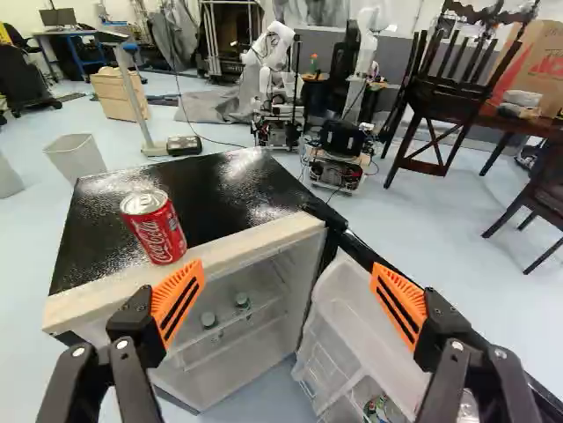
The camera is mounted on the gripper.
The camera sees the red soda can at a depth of 27.2 cm.
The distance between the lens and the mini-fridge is 48.8 cm.
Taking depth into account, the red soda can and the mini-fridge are 25.9 cm apart.
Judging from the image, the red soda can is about 11.2 cm long.
